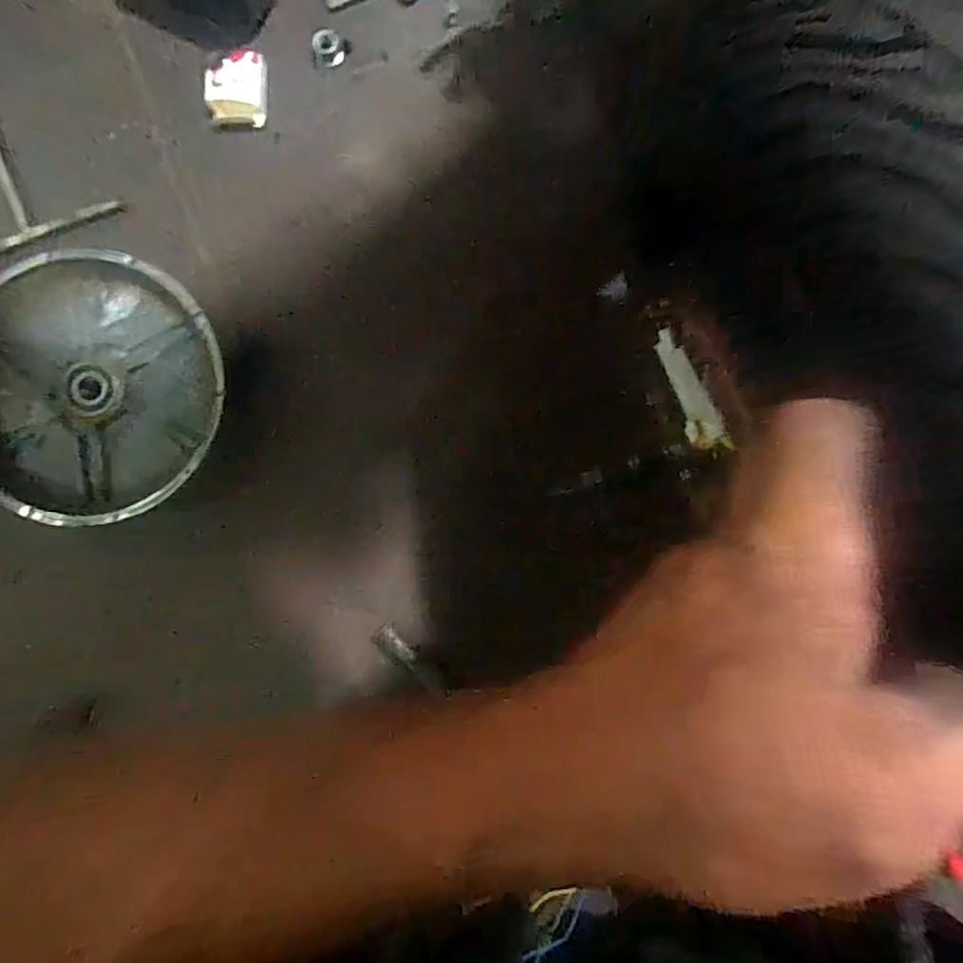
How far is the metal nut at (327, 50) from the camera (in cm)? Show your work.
Edges: (328, 28), (328, 68)
Actual span ≈ 3.7 cm
Span in pixels = 68 - 28 = 40 px
Focal length ≈ 540 px
Distance from the camera = focal length × actual span / span in pixels = 540 × 3.7 / 40 = 50.0 cm
